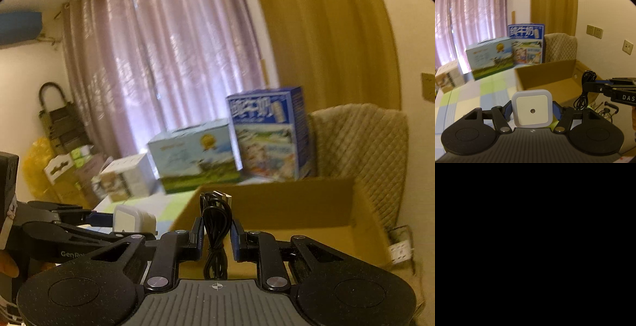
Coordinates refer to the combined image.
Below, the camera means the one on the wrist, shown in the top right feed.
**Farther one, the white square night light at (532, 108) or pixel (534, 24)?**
Comparing pixel (534, 24) and the white square night light at (532, 108), the more distant object is pixel (534, 24).

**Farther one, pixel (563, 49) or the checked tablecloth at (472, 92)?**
Comparing the checked tablecloth at (472, 92) and pixel (563, 49), the more distant object is pixel (563, 49).

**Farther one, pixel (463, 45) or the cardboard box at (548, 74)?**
Comparing the cardboard box at (548, 74) and pixel (463, 45), the more distant object is pixel (463, 45).

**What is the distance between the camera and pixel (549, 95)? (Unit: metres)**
In camera coordinates, pixel (549, 95) has a depth of 0.141 metres.

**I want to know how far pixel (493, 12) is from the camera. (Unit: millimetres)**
The estimated depth of pixel (493, 12) from the camera is 977 millimetres.

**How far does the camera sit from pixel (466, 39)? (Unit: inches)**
From the lens, pixel (466, 39) is about 40.2 inches away.

